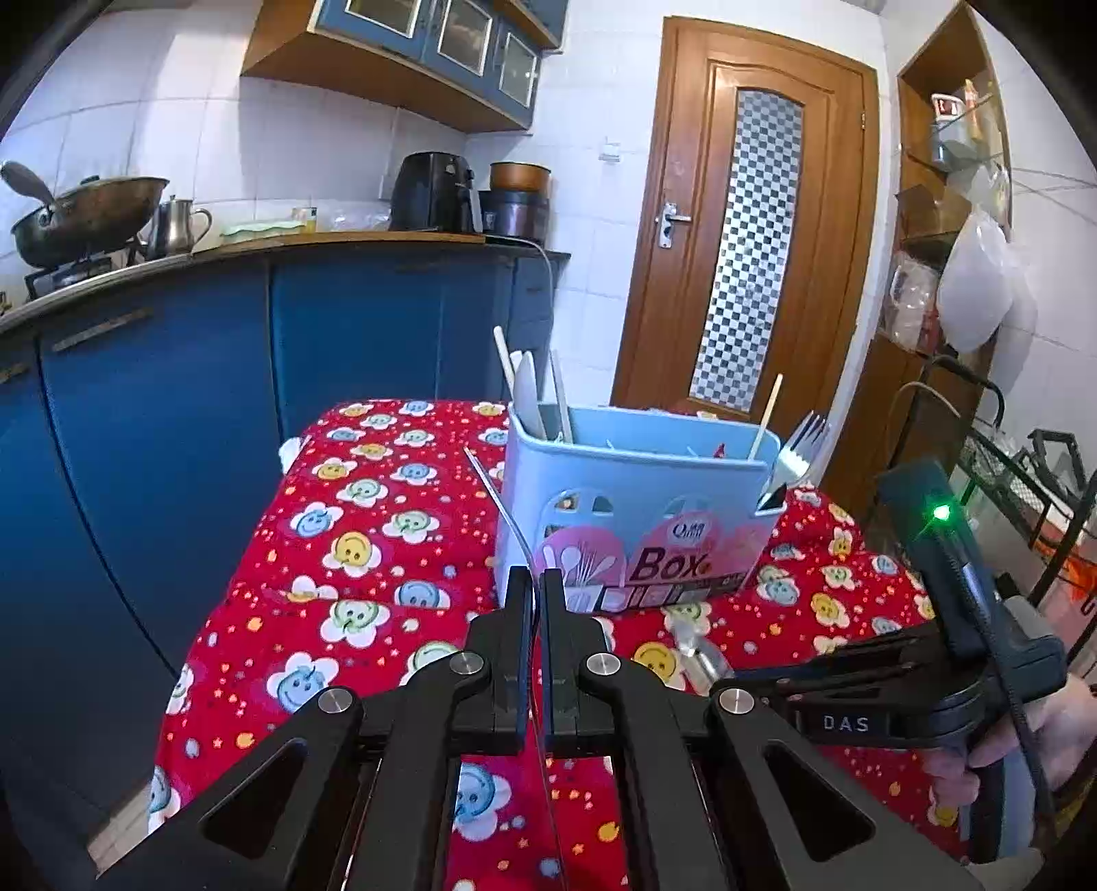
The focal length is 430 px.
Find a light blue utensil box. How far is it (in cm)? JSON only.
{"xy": [642, 518], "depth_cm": 22.1}
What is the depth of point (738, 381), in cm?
145.9
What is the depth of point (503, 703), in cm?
7.2
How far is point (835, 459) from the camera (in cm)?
128.3
